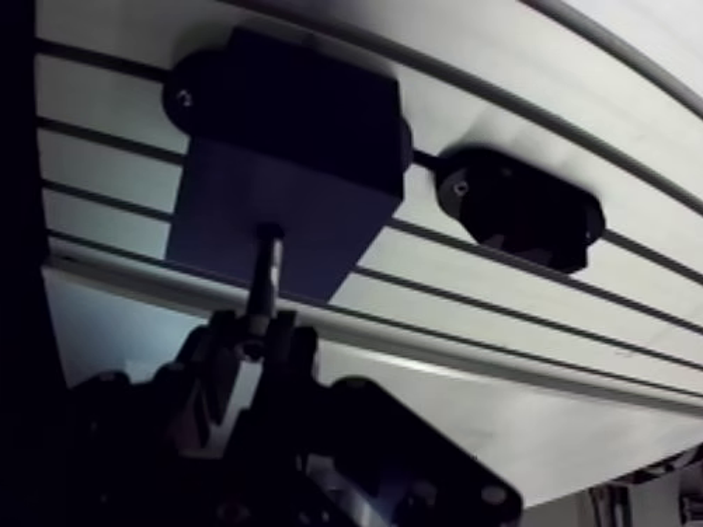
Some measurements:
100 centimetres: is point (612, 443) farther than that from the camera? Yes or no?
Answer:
no
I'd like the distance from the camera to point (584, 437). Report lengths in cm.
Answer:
56.5
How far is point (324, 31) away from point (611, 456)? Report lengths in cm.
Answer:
65.9
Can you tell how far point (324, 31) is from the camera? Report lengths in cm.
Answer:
20.8
